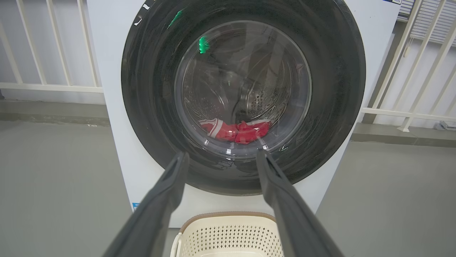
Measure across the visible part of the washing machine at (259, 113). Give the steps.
Real size ≈ 51.9 cm
Edge pixels: (108, 113), (358, 113)
Apparent size = 358 - 108 = 250 px
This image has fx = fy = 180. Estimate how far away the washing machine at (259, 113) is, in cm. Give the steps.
Depth = focal length × real size / apparent size = 180 × 51.9 / 250 = 37.4 cm
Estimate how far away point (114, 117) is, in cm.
37.6
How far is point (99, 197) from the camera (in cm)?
63.7
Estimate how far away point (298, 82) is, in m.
0.380
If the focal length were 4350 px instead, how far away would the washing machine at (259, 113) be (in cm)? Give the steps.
Depth = focal length × real size / apparent size = 4350 × 51.9 / 250 = 903.1 cm
